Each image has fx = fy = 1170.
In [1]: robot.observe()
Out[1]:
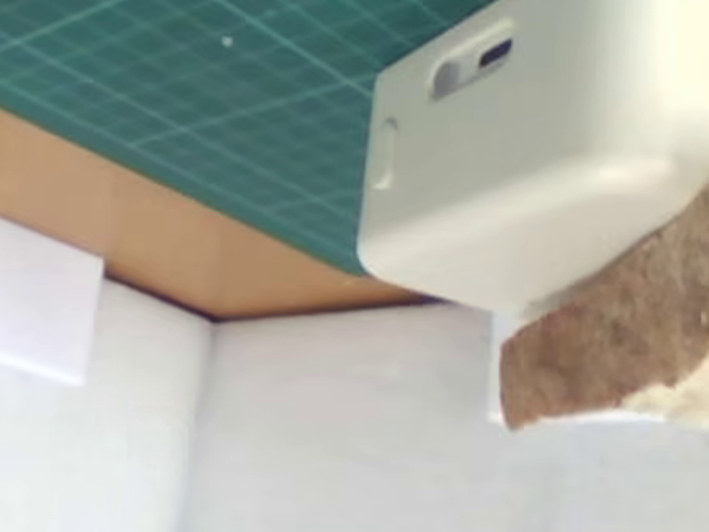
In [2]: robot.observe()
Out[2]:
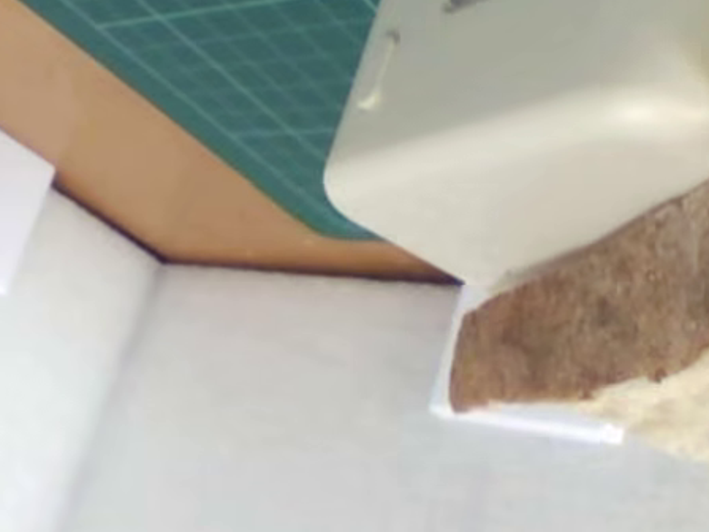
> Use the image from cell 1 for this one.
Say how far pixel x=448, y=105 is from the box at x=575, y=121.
That's roughly 48 millimeters.
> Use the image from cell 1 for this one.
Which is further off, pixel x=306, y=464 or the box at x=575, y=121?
The farther one is pixel x=306, y=464.
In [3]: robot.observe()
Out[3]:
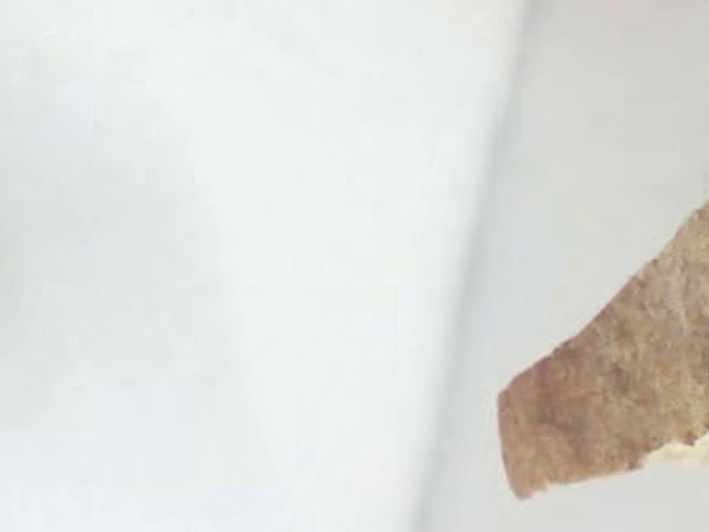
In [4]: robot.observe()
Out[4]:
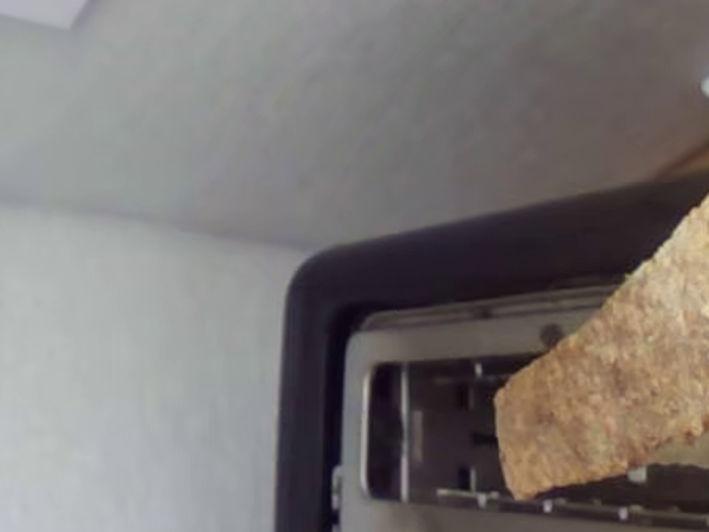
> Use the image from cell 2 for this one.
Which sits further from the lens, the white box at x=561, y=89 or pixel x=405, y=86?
The more distant is pixel x=405, y=86.
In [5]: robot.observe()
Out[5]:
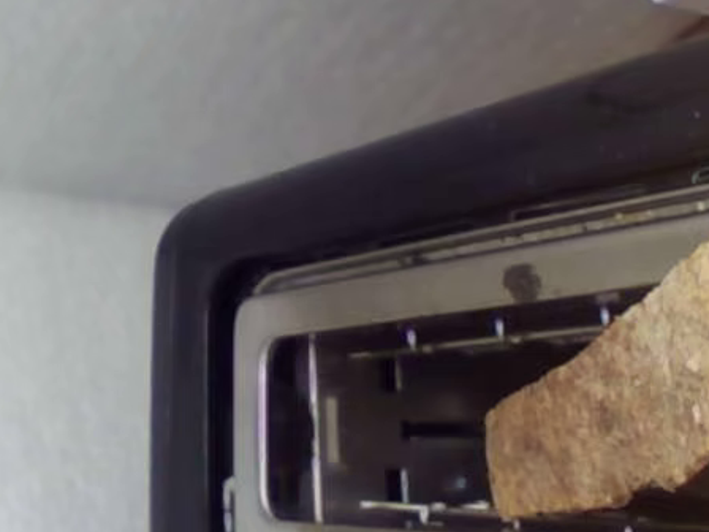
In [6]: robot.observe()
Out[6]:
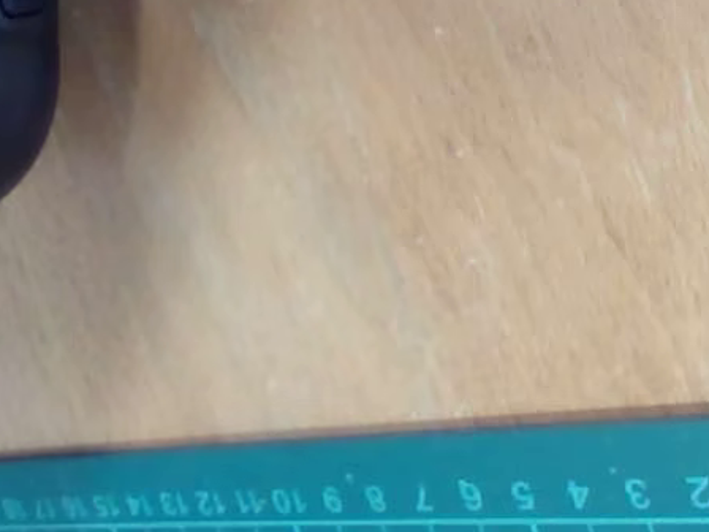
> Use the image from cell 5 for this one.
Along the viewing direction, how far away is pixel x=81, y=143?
About 508 millimeters.
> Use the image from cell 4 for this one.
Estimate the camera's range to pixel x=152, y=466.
About 612 millimeters from the camera.
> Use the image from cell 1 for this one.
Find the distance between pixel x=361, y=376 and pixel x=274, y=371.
Roughly 55 millimeters in a straight line.
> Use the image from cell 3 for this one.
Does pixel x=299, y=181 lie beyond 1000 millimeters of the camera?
no
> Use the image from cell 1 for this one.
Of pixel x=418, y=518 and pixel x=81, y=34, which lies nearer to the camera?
It's pixel x=81, y=34.
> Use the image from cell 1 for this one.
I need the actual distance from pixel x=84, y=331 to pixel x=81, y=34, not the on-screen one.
approx 241 millimeters
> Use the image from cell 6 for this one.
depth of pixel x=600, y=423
Approximately 290 millimeters.
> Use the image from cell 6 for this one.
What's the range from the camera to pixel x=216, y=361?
It's about 339 millimeters away.
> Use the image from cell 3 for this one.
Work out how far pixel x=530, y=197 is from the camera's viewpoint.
Approximately 615 millimeters.
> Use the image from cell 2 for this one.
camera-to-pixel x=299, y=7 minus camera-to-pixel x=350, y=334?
Looks like -187 millimeters.
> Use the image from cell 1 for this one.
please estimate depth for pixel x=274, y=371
Roughly 602 millimeters from the viewpoint.
